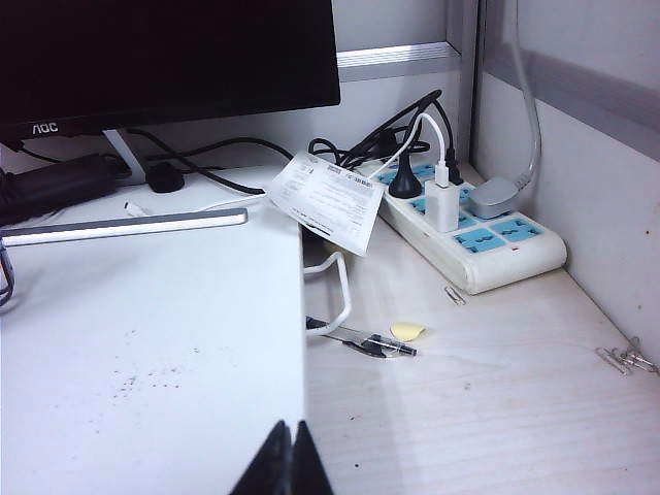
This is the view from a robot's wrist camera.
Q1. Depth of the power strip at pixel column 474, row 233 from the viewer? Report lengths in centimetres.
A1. 42.6 centimetres.

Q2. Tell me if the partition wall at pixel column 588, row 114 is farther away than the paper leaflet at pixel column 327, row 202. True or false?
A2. False.

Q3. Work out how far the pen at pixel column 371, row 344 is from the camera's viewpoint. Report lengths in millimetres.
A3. Estimated at 353 millimetres.

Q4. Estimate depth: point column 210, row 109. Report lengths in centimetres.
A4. I'd estimate 43.3 centimetres.

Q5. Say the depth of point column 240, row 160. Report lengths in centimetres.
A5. Depth: 62.0 centimetres.

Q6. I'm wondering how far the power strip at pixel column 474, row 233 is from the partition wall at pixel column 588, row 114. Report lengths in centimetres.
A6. ~13.0 centimetres

